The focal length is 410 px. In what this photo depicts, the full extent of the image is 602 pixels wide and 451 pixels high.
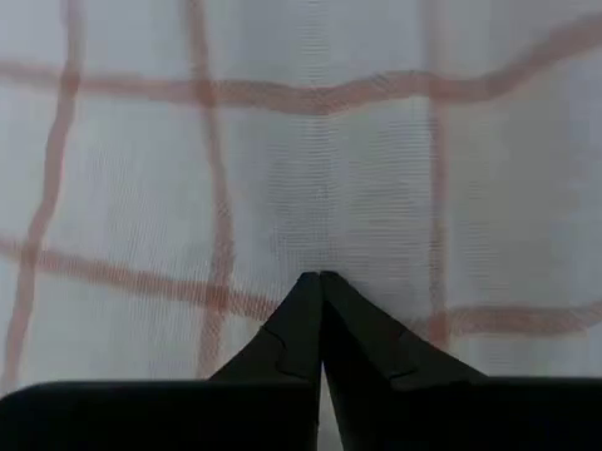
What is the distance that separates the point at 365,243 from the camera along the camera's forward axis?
10.6 centimetres

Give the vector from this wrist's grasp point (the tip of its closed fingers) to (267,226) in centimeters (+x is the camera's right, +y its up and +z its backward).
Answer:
(-1.6, 1.9, -0.1)

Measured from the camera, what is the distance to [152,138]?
4.58 inches

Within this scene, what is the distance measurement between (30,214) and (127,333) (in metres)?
0.050

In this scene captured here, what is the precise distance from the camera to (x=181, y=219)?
0.115 metres

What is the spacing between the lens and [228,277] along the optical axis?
112mm

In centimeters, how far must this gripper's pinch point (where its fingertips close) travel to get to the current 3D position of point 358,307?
2.7

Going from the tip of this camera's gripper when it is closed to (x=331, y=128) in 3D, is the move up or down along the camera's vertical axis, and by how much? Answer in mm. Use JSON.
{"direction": "up", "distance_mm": 45}

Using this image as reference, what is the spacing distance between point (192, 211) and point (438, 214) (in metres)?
0.066

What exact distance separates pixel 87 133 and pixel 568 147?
13.1 cm

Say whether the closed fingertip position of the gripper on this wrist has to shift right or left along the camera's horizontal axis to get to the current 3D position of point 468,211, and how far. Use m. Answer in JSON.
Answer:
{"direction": "right", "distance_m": 0.035}

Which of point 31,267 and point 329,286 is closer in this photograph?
point 329,286

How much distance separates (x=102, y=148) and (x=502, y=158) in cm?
11.1

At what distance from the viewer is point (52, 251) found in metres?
0.122

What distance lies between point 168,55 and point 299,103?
0.042 m

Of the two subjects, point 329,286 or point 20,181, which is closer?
point 329,286

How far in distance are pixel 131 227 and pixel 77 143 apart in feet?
0.105

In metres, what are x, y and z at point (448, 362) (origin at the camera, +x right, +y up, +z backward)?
(0.022, -0.021, -0.062)

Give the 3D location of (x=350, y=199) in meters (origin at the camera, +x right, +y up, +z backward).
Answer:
(0.013, 0.007, -0.106)

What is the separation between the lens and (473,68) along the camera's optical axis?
102 mm

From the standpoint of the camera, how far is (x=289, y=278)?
0.109 meters

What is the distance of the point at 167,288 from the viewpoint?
115 millimetres

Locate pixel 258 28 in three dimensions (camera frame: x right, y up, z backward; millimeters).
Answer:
(-12, 54, -111)

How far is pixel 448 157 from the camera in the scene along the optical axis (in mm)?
103
